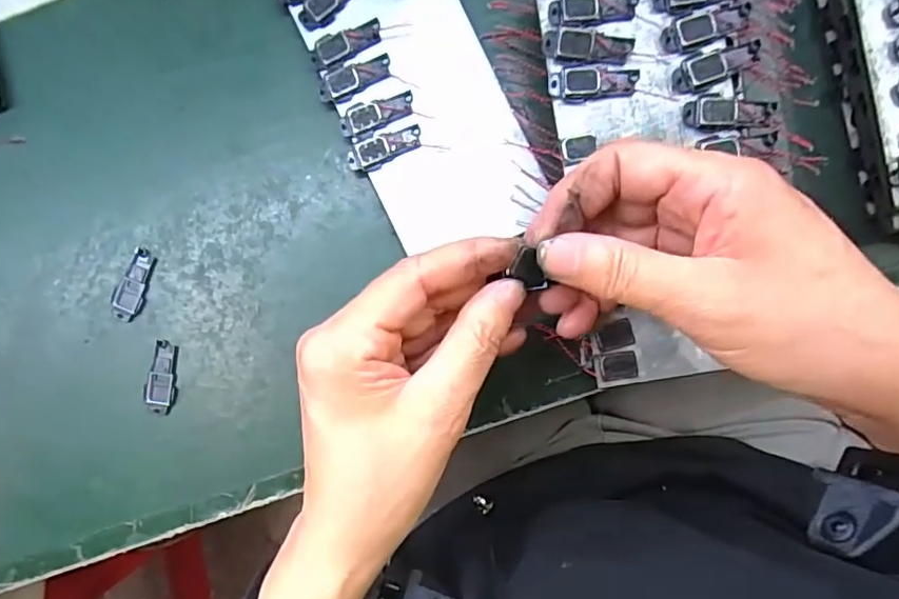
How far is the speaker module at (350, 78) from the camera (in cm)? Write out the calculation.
Edges: (320, 93), (389, 62)
Real span ≈ 4.0 cm
Apparent span = √((389 - 320)² + (93 - 62)²) = 76 px
Focal length ≈ 590 px
Distance from the camera = focal length · real span / apparent span = 590 · 4.0 / 76 = 31.1 cm
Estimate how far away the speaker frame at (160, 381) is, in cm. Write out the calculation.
Edges: (167, 340), (157, 413)
Real span ≈ 4.0 cm
Apparent span = √((167 - 157)² + (413 - 340)²) = 74 px
Distance from the camera = focal length · real span / apparent span = 590 · 4.0 / 74 = 31.9 cm
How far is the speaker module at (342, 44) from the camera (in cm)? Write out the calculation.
Edges: (312, 57), (380, 30)
Real span ≈ 3.8 cm
Apparent span = √((380 - 312)² + (57 - 30)²) = 73 px
Distance from the camera = focal length · real span / apparent span = 590 · 3.8 / 73 = 30.7 cm
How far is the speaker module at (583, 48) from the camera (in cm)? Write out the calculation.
Edges: (542, 43), (633, 48)
Real span ≈ 4.2 cm
Apparent span = √((633 - 542)² + (48 - 43)²) = 91 px
Distance from the camera = focal length · real span / apparent span = 590 · 4.2 / 91 = 27.2 cm
